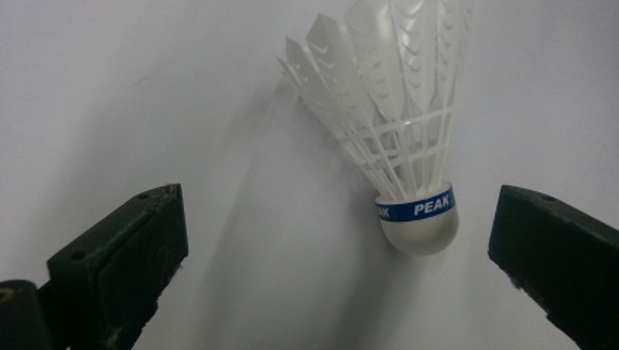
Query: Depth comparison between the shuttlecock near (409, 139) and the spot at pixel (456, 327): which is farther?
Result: The spot at pixel (456, 327)
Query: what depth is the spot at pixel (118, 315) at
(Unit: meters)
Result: 0.061 meters
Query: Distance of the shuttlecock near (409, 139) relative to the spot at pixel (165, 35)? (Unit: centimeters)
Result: 11.7 centimeters
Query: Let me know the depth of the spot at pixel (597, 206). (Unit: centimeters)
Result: 12.9 centimeters
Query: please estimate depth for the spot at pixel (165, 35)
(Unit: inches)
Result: 5.6 inches
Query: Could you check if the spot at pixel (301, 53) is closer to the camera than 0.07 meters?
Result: No
